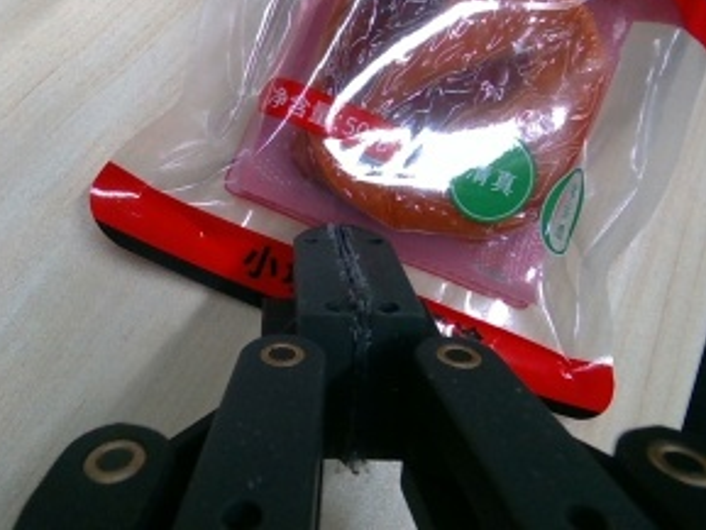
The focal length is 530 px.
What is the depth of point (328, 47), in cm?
9.9
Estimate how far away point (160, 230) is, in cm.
11.0
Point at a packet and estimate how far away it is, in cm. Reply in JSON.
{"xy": [440, 94], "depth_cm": 10.6}
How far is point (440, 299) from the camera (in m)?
0.101
